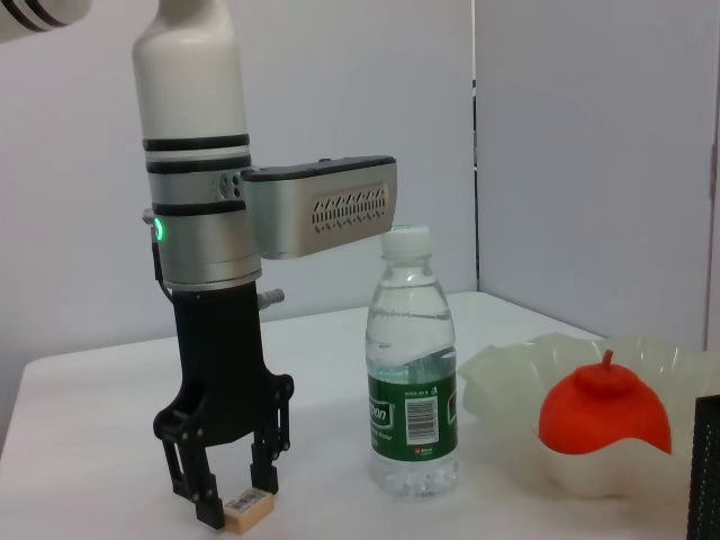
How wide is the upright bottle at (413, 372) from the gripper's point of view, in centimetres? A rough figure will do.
about 6 centimetres

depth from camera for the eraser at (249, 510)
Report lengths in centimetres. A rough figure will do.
about 43 centimetres

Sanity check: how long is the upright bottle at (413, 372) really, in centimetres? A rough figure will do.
about 18 centimetres

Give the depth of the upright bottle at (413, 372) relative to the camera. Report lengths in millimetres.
about 429 millimetres

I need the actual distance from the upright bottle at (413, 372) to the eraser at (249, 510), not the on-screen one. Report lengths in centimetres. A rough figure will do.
about 13 centimetres

